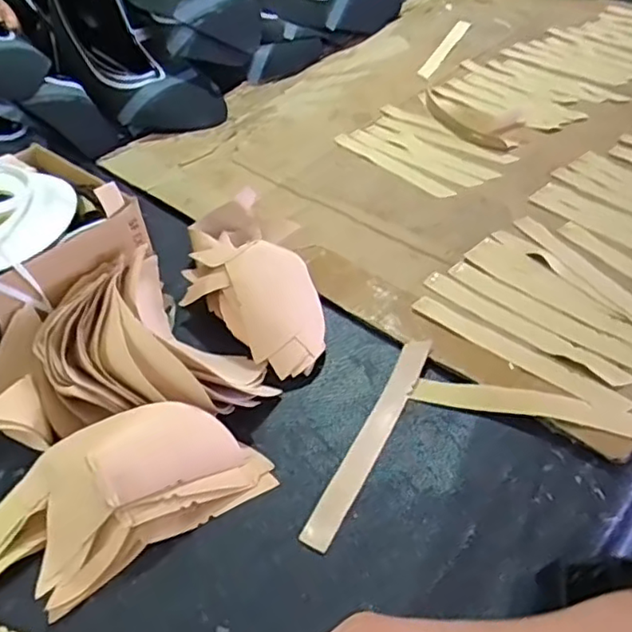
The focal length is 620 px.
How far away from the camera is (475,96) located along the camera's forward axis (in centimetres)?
76.4

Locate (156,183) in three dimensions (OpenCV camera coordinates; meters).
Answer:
(-0.175, -0.145, 0.678)

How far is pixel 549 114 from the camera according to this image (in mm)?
711

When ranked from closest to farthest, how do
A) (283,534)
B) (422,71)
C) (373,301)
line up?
(283,534)
(373,301)
(422,71)

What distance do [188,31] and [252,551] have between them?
26.36 inches

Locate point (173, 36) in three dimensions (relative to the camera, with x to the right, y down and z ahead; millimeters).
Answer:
(-184, -362, 802)

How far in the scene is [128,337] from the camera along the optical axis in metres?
0.429

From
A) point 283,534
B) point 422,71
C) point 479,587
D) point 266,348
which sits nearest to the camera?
point 479,587

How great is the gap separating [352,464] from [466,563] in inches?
3.82

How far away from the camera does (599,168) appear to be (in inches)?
24.70

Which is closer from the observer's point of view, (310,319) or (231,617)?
(231,617)

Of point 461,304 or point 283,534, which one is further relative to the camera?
point 461,304

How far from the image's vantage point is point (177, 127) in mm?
763

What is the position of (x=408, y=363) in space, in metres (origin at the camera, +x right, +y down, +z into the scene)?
(0.070, 0.036, 0.474)

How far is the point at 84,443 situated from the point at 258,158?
0.420m

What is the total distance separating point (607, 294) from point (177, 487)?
361 mm

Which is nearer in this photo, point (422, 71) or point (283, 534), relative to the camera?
point (283, 534)

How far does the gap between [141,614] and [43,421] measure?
149 millimetres

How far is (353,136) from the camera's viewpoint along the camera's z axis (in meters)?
0.720

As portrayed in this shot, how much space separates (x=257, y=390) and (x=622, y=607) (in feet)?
0.895

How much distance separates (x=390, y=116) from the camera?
749 mm

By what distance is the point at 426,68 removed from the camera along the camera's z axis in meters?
0.828

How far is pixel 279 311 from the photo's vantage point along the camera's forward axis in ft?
1.571
